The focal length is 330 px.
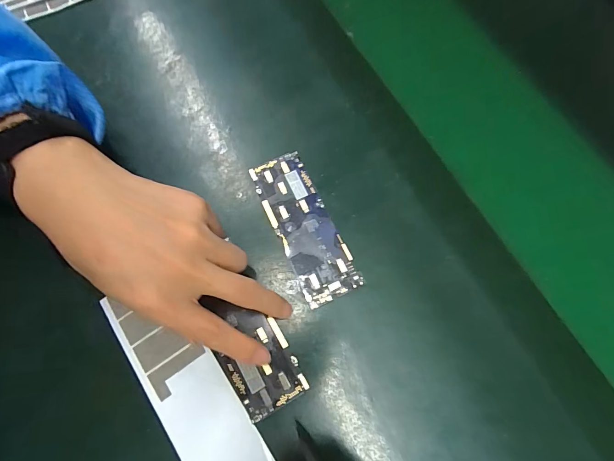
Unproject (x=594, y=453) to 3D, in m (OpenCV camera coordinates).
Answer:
(0.186, 0.144, 0.214)

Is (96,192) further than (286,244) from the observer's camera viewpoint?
No

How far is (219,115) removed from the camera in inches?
11.79

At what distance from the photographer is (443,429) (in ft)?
0.721

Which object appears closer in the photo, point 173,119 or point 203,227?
point 203,227

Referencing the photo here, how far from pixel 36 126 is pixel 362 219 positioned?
218 mm

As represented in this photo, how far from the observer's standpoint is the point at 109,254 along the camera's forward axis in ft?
0.575

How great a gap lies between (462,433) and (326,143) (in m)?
0.235

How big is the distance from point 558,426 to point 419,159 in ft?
0.687

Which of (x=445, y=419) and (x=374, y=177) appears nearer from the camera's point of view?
(x=445, y=419)

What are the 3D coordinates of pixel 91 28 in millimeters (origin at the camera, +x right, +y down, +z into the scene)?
(-216, -202, 332)

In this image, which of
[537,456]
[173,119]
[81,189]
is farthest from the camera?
[173,119]

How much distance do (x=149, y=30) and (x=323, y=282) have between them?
0.982 ft

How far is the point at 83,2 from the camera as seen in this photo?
34.1cm

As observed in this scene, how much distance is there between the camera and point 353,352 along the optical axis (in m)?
0.236

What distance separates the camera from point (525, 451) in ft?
0.710

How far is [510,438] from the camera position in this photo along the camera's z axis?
0.218 meters

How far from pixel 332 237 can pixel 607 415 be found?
0.218 metres

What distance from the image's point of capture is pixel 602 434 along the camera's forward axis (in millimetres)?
217

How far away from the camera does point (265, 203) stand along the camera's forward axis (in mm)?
268

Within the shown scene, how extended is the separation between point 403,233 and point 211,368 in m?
0.173

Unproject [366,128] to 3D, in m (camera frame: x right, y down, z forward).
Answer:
(0.052, -0.089, 0.289)

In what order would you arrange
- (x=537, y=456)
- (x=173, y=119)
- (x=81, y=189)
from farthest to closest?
(x=173, y=119) → (x=537, y=456) → (x=81, y=189)
